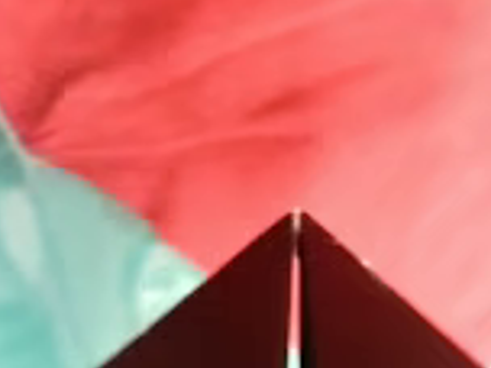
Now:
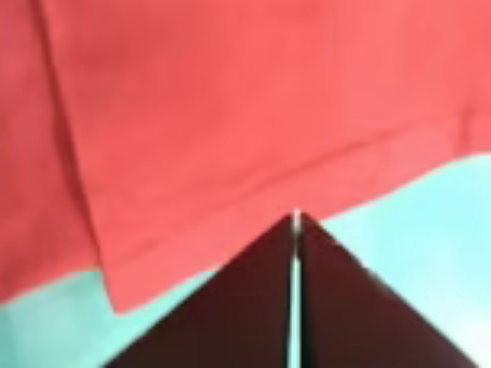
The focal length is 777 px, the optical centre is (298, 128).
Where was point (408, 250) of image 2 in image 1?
out of view
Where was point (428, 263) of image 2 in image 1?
out of view
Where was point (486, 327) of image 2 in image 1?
out of view
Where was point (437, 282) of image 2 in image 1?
out of view
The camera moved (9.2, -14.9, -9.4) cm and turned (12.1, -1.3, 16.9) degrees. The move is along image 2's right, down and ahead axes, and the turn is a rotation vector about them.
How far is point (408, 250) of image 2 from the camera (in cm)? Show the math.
In image 1: out of view, so can't triangulate
Estimated depth: about 35.9 cm
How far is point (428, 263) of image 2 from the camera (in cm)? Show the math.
In image 1: out of view, so can't triangulate
Estimated depth: about 36.6 cm
